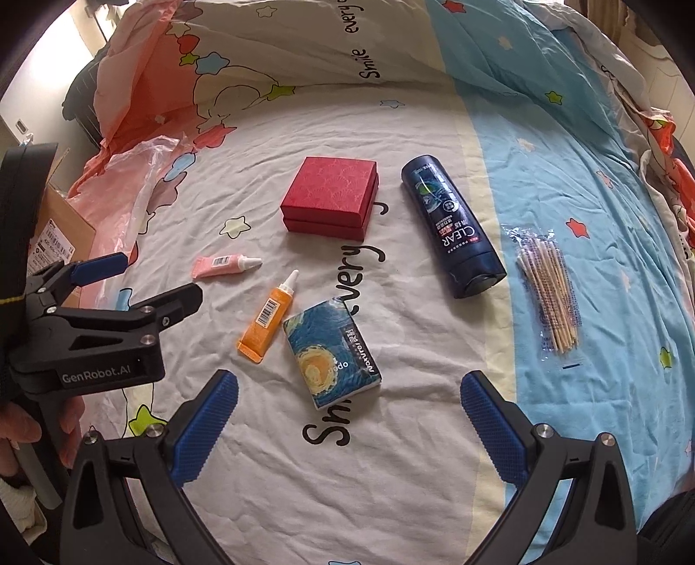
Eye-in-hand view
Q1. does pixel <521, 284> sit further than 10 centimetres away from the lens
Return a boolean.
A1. True

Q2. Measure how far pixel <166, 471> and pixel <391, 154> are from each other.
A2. Roughly 31.5 centimetres.

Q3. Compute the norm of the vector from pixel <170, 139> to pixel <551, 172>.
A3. Roughly 52.5 centimetres.

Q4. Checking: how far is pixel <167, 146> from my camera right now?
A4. Roughly 27.2 centimetres.

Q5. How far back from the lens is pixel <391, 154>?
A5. Roughly 26.4 centimetres.

